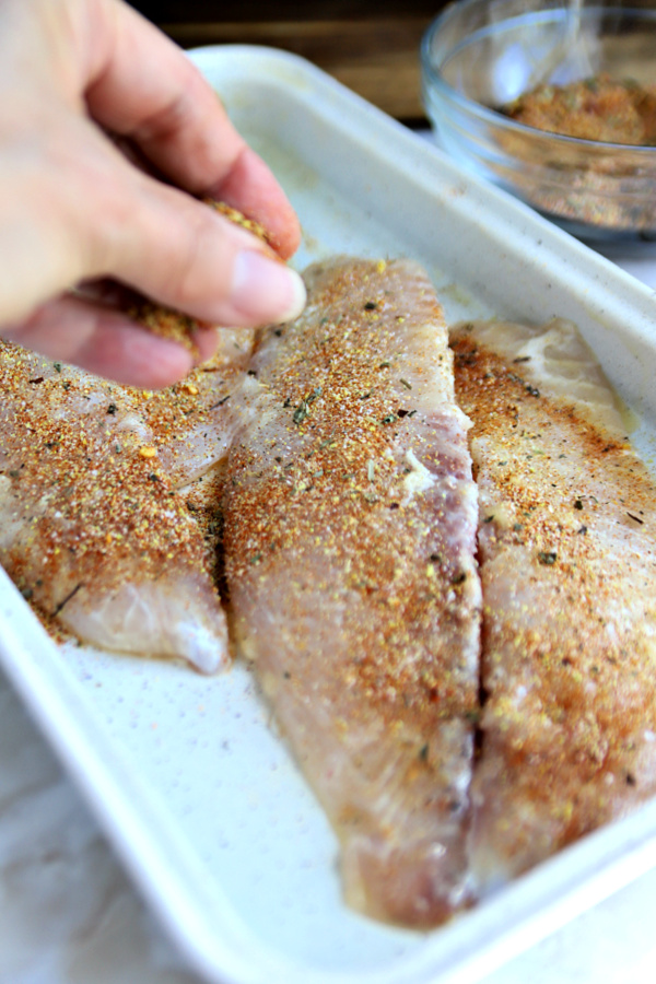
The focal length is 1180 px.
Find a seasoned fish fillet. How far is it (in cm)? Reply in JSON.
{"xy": [366, 576], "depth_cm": 28.1}
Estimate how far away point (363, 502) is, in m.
0.29
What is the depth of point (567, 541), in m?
0.29
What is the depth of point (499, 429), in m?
0.33
